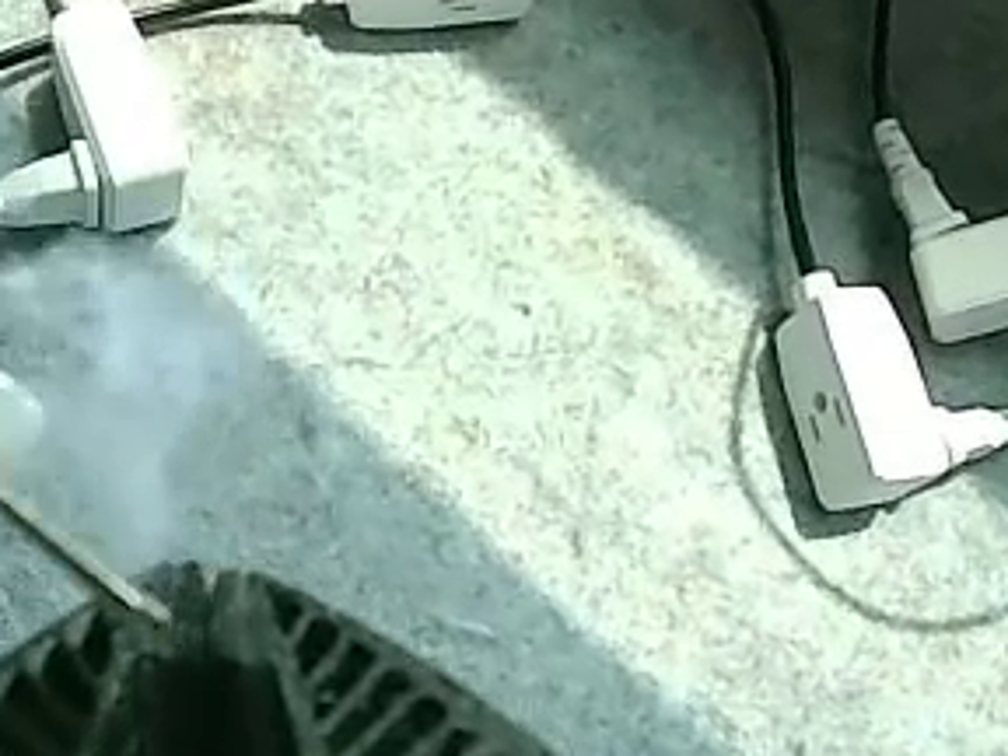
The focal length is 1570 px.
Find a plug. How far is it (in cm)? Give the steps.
Position in the image: (873, 428)
Endpoints: (855, 288), (942, 475)
Span in pixels = sqrt((942 - 855)^2 + (475 - 288)^2) = 206 px
True span: about 4.8 cm
Depth = focal length * true span / span in pixels = 1570 * 4.8 / 206 = 36.6 cm
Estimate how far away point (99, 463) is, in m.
0.361
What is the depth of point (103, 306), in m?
0.376
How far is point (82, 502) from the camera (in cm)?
35.8
